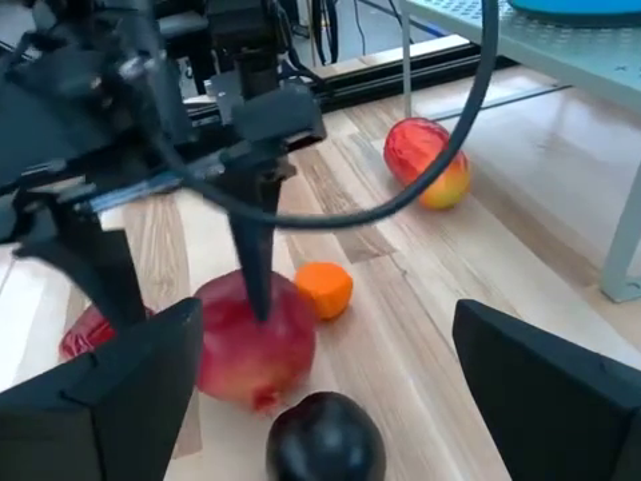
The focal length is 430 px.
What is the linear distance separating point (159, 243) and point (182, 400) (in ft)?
1.103

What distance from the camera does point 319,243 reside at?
1.233 ft

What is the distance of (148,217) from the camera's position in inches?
17.25

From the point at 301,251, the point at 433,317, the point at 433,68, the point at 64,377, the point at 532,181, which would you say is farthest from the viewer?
the point at 433,68

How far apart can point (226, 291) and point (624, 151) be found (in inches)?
16.00

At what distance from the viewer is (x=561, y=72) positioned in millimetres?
276

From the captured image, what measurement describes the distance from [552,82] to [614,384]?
59.8cm

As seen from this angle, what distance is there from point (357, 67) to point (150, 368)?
0.676 m

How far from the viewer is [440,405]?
254mm

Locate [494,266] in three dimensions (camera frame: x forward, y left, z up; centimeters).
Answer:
(33.3, -12.9, -1.9)

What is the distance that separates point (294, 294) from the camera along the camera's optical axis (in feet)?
0.793

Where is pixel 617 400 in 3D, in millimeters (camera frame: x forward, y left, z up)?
(63, -41, -22)

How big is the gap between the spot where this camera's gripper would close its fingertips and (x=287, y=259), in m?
0.256

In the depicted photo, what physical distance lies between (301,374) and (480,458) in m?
0.102

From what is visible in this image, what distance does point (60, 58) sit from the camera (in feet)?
0.444

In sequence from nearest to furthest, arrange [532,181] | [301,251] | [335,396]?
[335,396] → [301,251] → [532,181]

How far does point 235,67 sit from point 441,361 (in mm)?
427

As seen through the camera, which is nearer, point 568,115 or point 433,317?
point 433,317

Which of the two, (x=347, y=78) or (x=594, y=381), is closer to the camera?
(x=594, y=381)

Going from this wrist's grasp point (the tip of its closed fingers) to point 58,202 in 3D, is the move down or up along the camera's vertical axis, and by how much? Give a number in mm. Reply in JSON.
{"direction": "up", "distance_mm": 38}

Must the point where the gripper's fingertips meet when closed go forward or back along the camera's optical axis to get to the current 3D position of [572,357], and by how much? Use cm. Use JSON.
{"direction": "back", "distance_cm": 3.3}

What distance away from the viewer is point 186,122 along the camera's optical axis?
20.1cm

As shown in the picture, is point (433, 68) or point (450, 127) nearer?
point (450, 127)

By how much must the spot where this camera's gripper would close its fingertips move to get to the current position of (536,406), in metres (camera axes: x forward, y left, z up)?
(-0.031, -0.035, -0.010)

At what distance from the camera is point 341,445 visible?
197 millimetres

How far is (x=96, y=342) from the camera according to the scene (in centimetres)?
24.8

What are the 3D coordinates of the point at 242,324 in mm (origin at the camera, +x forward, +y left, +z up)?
(226, 41, -44)
